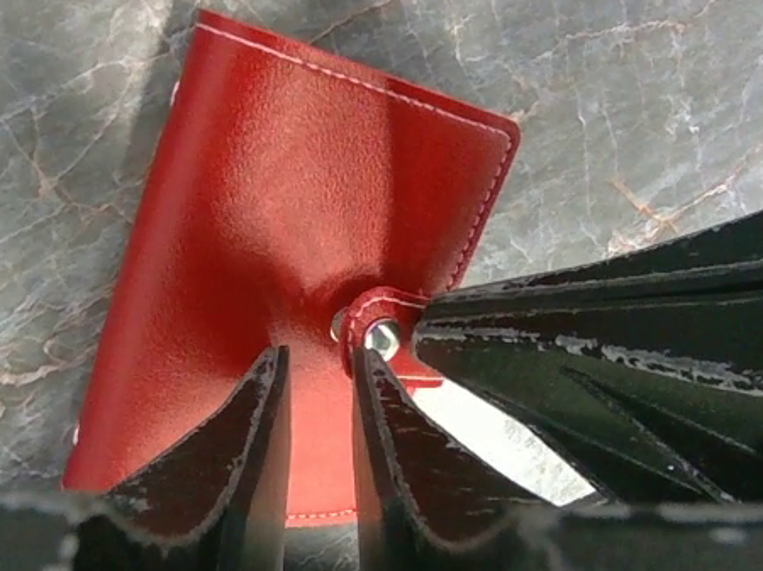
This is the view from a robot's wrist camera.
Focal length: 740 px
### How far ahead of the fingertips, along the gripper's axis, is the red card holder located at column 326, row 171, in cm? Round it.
Approx. 3cm.

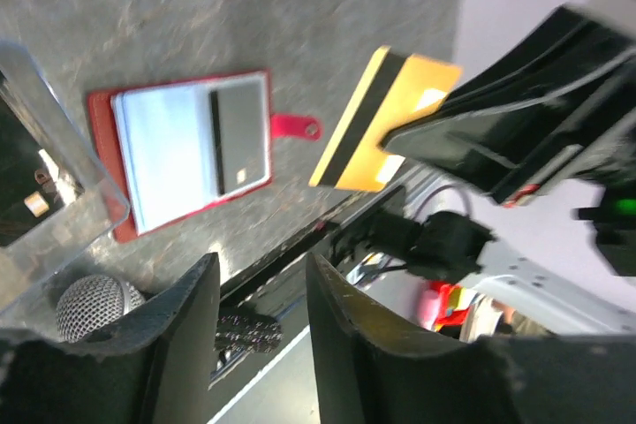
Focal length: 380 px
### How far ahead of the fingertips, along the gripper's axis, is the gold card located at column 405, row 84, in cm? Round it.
Approx. 9cm.

